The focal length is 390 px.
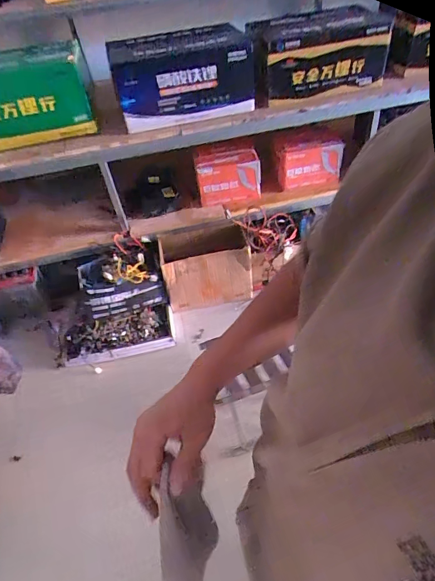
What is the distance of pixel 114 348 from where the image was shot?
1847mm

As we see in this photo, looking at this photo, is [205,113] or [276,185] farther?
[276,185]

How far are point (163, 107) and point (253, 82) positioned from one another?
0.351 metres

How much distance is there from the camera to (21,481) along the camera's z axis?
1.668 metres

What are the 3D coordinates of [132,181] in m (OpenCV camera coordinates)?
(-0.391, -0.503, 1.823)

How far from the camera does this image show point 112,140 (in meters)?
1.610

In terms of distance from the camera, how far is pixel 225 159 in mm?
1787

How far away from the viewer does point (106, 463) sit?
194.8cm

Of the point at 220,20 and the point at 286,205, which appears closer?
the point at 220,20

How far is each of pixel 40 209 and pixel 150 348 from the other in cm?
88.9

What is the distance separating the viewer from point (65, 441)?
72.33 inches

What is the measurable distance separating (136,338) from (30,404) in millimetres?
660

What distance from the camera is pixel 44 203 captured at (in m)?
1.977

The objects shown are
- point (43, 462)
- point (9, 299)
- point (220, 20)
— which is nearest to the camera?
point (220, 20)

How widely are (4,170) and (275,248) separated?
3.867 ft

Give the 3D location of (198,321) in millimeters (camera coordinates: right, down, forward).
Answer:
(-103, 168, 2103)

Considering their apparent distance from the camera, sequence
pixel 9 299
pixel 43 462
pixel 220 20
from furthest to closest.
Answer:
pixel 9 299 > pixel 43 462 > pixel 220 20

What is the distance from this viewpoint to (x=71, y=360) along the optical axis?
185.0cm

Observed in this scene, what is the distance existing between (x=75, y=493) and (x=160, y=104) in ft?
5.858

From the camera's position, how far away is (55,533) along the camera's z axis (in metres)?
1.820

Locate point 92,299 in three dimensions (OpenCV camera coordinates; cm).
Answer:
(-58.0, 4.6, 181.7)

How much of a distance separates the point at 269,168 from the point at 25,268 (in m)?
1.269

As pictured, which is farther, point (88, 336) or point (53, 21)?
point (88, 336)
